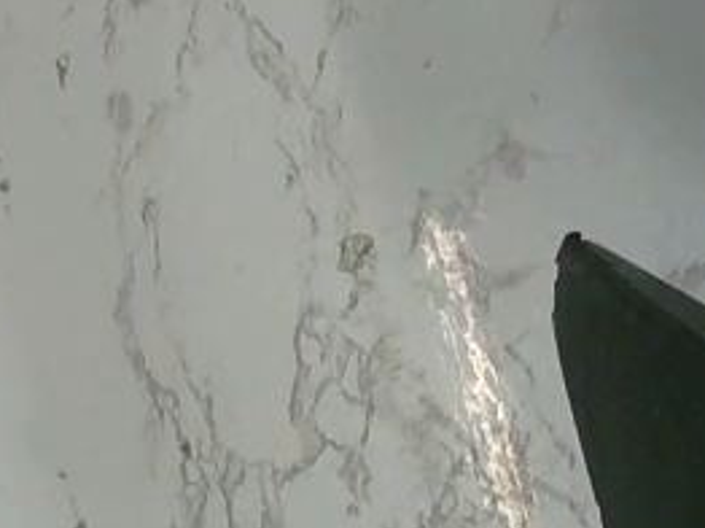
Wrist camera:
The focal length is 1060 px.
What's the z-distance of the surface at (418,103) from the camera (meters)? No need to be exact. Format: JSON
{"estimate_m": 0.22}
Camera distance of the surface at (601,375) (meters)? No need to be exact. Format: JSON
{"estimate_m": 0.13}
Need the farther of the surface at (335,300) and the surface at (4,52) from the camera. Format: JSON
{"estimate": "surface at (4,52)"}
